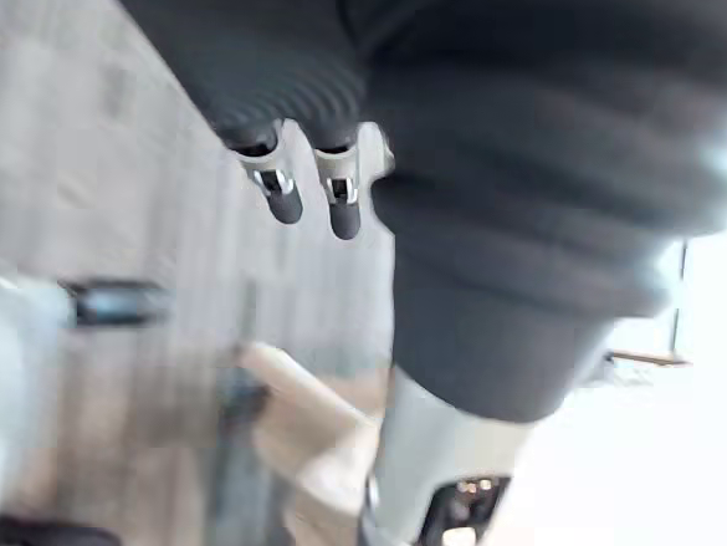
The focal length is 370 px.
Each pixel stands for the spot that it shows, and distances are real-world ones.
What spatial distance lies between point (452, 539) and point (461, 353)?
4.9 centimetres

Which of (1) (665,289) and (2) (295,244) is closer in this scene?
(1) (665,289)

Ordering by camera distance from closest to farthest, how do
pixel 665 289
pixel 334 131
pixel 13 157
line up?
pixel 665 289 < pixel 334 131 < pixel 13 157

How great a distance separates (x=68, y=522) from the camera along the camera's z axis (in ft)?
1.63

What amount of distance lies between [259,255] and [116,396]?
0.28 meters

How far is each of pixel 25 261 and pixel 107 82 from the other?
0.24 meters

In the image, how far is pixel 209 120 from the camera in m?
0.11

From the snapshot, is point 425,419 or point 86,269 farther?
point 86,269

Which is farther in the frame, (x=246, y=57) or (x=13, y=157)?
(x=13, y=157)

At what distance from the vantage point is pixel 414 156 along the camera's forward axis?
0.195 ft

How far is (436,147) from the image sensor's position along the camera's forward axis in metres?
0.06

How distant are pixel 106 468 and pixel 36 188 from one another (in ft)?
1.21

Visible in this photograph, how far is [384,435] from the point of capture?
7.4cm

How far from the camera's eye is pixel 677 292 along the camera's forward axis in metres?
0.06

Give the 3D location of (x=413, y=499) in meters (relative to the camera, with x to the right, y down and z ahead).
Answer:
(0.010, 0.046, 0.075)

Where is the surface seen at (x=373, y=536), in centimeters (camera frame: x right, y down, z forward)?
(0.2, 6.4, 9.0)

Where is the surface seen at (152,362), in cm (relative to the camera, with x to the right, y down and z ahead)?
(-29.8, 12.7, 55.2)

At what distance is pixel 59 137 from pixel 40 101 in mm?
43

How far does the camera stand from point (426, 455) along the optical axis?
66mm

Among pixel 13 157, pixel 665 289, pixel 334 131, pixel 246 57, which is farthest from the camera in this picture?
pixel 13 157

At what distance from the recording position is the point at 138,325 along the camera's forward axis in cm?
53.7

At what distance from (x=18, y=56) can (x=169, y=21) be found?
565mm

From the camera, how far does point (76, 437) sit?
50.2cm
